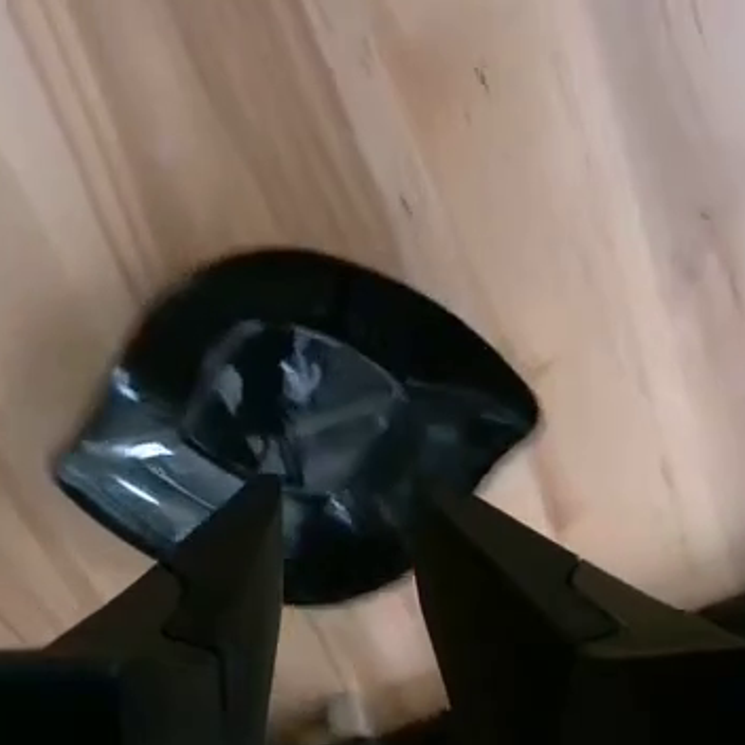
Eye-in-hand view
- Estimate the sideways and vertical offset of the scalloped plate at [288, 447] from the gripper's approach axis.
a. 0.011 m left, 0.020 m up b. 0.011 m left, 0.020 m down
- b.
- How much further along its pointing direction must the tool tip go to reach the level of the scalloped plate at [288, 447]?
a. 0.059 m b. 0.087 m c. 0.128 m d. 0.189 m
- a.
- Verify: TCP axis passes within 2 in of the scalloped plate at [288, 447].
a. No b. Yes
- b.
